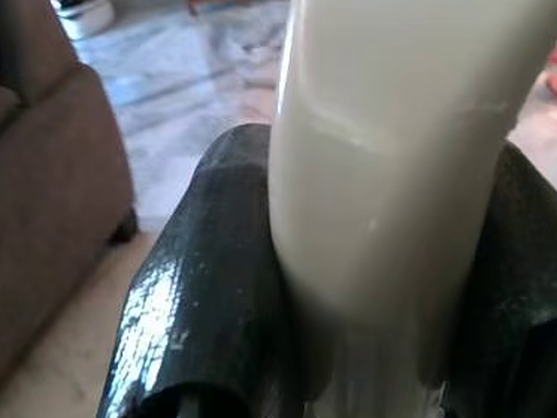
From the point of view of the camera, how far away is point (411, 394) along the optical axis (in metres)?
0.07

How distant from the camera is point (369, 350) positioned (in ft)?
0.22

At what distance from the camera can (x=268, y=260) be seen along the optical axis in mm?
64

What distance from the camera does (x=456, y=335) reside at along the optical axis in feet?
0.23

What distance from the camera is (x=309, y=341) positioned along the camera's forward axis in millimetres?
68

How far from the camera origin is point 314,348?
0.07 metres
